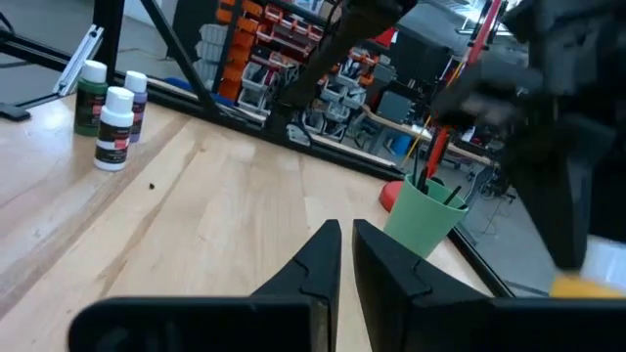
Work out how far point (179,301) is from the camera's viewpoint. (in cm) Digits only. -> 3.5
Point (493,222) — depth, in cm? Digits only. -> 352.5
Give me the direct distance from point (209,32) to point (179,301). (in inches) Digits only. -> 107.7
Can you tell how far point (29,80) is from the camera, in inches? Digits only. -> 20.7
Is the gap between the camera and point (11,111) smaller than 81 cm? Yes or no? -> yes
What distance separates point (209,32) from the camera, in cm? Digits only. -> 240.3
